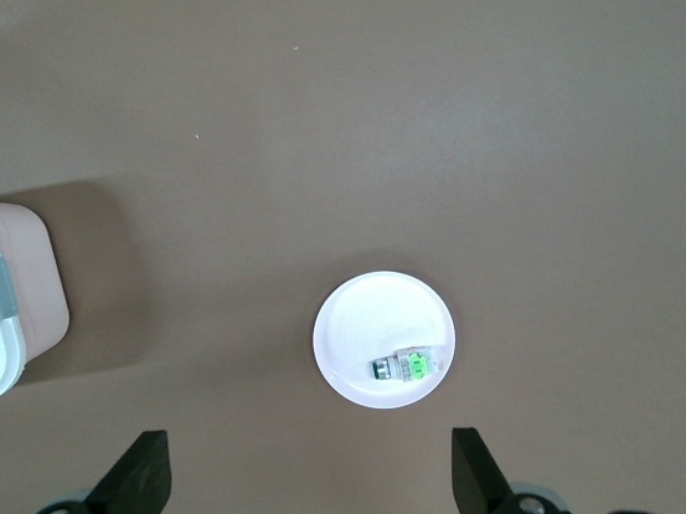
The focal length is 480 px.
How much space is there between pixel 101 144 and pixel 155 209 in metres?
0.109

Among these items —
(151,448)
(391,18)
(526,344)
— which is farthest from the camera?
(526,344)

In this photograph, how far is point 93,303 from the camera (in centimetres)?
65.1

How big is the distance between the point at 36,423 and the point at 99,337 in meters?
0.166

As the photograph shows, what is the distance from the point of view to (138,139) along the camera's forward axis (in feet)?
2.041

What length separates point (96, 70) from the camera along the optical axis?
24.13 inches

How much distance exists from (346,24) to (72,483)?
0.739 meters

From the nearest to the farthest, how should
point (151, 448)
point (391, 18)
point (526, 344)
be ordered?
point (151, 448)
point (391, 18)
point (526, 344)

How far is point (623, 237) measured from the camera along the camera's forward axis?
614 millimetres

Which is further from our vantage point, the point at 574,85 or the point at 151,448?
the point at 574,85

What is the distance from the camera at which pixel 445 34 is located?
592 millimetres

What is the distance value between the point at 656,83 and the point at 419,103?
0.958 feet

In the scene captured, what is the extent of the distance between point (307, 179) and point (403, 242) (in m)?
0.149

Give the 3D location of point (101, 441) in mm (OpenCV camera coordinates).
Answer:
(-345, 263, 676)

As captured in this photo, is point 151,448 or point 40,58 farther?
point 40,58

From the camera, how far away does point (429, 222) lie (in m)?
0.621

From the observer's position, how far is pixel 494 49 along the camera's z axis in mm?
592

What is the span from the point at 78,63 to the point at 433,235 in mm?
506

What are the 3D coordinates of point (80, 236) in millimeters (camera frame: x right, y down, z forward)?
(-353, -27, 640)

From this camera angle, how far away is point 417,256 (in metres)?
0.627

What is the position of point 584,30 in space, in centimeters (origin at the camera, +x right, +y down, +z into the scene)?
(29.6, -27.7, 58.5)

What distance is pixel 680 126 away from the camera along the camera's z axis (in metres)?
0.594

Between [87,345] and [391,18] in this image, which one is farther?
[87,345]
